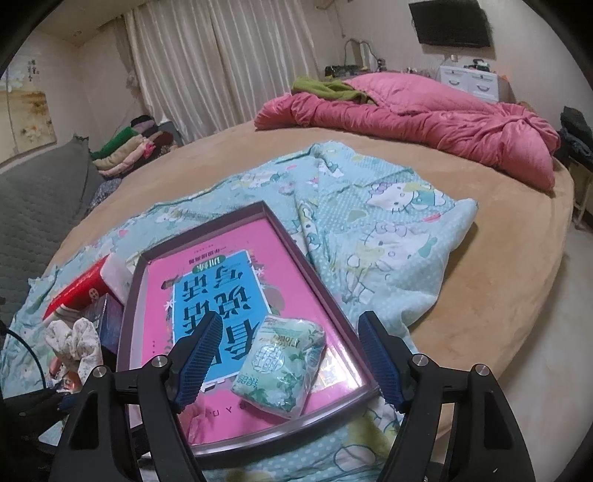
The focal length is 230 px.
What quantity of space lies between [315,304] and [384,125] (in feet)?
1.901

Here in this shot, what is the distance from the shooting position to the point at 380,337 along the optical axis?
90 mm

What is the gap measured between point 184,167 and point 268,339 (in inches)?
35.88

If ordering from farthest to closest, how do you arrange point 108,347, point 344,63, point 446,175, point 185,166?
point 344,63 → point 185,166 → point 446,175 → point 108,347

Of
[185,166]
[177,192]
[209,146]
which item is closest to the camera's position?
[177,192]

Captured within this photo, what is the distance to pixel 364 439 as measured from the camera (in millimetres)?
113

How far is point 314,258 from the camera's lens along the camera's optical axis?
23.9cm

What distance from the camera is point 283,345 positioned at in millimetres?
157

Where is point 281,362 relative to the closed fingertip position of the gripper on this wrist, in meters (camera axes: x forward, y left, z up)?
(0.018, 0.009, -0.039)

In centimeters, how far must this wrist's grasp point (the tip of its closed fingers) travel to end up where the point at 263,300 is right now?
11.0

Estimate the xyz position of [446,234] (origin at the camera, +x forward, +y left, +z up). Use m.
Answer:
(0.193, -0.155, 0.019)

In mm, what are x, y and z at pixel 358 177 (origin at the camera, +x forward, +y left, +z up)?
(390, -121, 141)

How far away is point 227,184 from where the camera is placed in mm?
530

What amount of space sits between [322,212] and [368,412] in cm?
26.5

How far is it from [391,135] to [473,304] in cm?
54.9

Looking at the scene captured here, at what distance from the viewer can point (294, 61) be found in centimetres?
219.5

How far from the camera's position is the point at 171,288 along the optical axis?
0.278m

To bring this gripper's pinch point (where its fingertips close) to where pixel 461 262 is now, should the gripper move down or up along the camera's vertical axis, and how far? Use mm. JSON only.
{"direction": "up", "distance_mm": 27}

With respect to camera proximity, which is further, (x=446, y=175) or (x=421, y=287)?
(x=446, y=175)

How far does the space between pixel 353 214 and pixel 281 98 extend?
96.1 centimetres

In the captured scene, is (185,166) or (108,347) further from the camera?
(185,166)

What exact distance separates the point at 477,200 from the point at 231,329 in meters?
0.394

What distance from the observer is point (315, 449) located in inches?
4.42

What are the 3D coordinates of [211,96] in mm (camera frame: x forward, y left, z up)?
(2111, 951, 1850)

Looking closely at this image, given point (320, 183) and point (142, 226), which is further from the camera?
point (142, 226)

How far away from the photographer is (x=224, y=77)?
2018mm

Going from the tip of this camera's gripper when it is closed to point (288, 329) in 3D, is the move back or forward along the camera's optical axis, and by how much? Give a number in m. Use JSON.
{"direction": "forward", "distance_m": 0.037}
